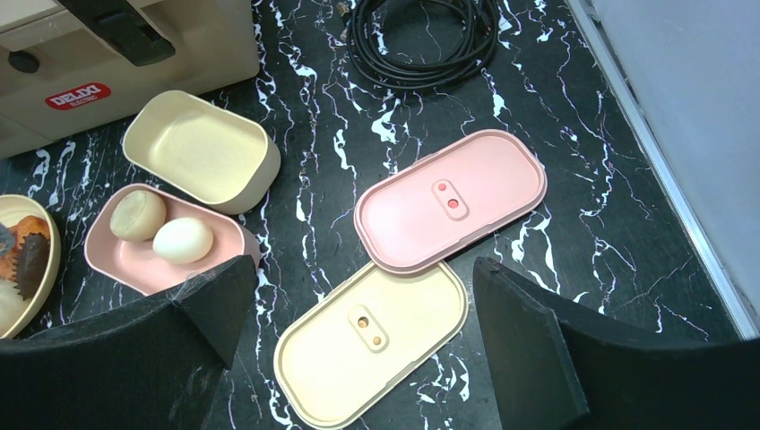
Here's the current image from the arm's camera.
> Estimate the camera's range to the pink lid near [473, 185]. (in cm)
approx. 38.4 centimeters
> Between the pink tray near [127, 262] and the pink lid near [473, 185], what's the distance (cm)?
approx. 39.1 centimeters
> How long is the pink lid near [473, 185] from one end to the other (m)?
approx. 0.187 meters
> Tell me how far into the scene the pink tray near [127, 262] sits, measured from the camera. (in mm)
approx. 437 millimeters
